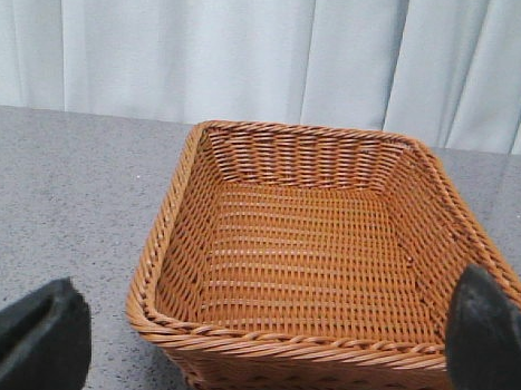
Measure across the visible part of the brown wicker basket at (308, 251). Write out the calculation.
Actual size ≈ 24.3 cm
Opposite edges: (142, 254), (507, 265)
Apparent size = √((507 − 142)² + (265 − 254)²) = 365 px
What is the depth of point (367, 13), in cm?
68.5
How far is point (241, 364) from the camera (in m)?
0.299
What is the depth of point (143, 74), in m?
0.716
